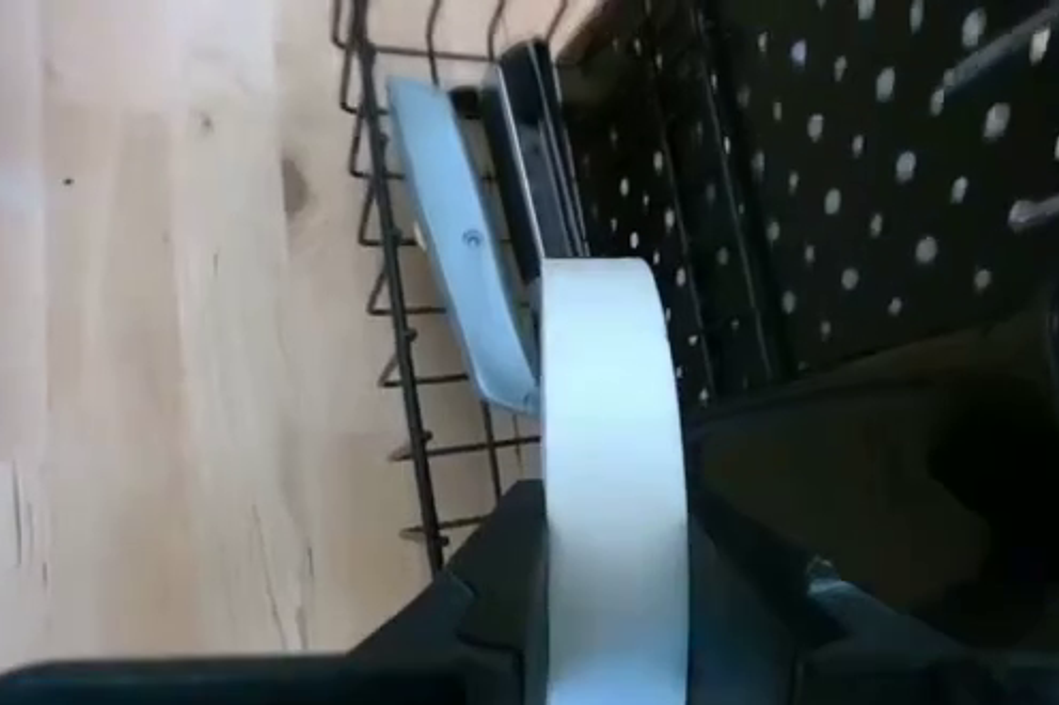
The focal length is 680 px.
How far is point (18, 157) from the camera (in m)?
0.256
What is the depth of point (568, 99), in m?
0.329
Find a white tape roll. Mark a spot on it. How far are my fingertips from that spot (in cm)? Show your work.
Where the fingertips would meet: at (594, 502), depth ≈ 10.9 cm
White tape roll: at (611, 417), depth ≈ 9.1 cm
Ahead = object depth - fingertip depth = 9.1 - 10.9 = -1.8 cm
Right of the fingertips ≈ 0.1 cm
Down from the fingertips ≈ -1.4 cm
Total distance = sqrt(ahead^2 + right^2 + down^2) = sqrt((-1.8)^2 + 0.1^2 + (-1.4)^2) = 2.3 cm
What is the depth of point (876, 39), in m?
0.216
